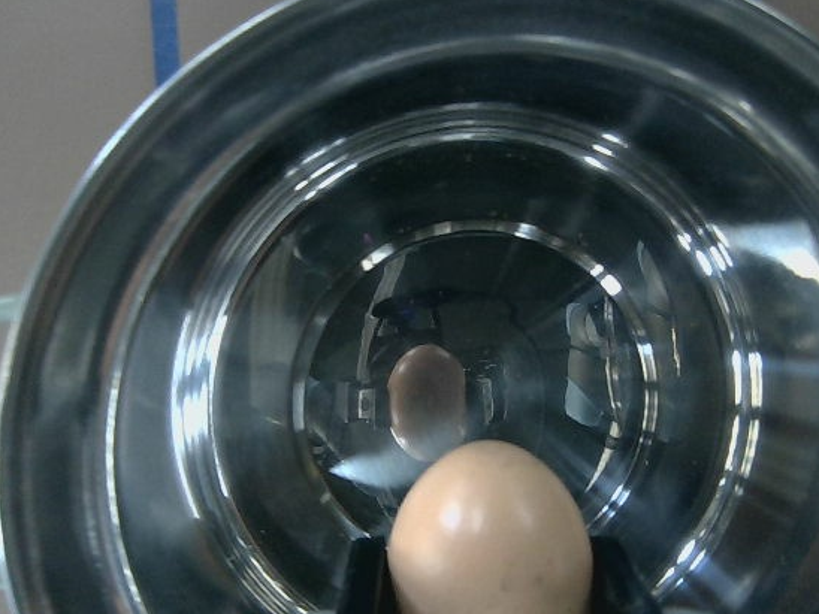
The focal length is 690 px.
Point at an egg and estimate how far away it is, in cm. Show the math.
Pixel: (489, 544)
Edge pixels: (389, 563), (591, 563)
Size in the image = 591 - 389 = 202 px
Physical size ≈ 4.0 cm
Depth = focal length × physical size / size in the image = 690 × 4.0 / 202 = 13.7 cm
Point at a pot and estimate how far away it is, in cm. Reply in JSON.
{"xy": [609, 185], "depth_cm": 22.7}
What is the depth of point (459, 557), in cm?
12.9
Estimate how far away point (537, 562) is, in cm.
13.0
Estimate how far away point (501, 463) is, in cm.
13.9
